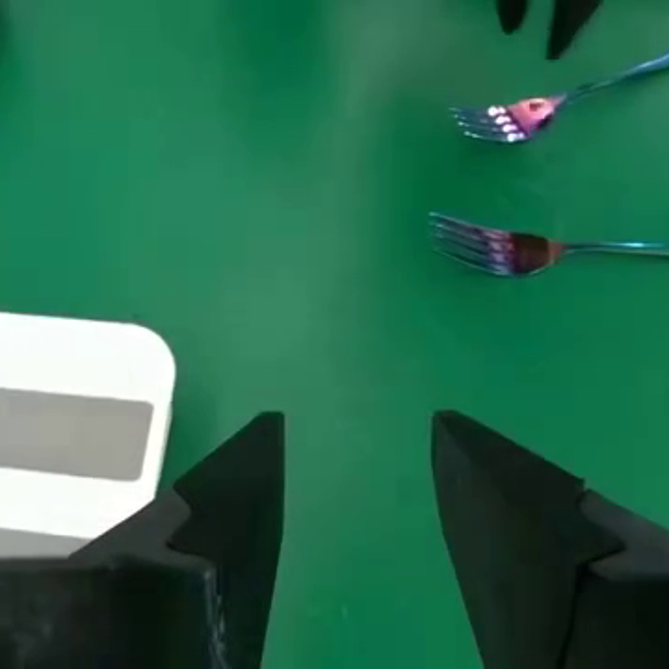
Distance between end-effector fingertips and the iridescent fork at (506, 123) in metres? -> Roughly 0.268 metres
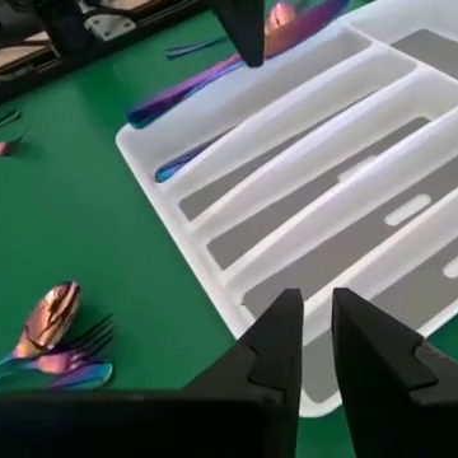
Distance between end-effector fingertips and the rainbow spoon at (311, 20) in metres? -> Roughly 0.407 metres
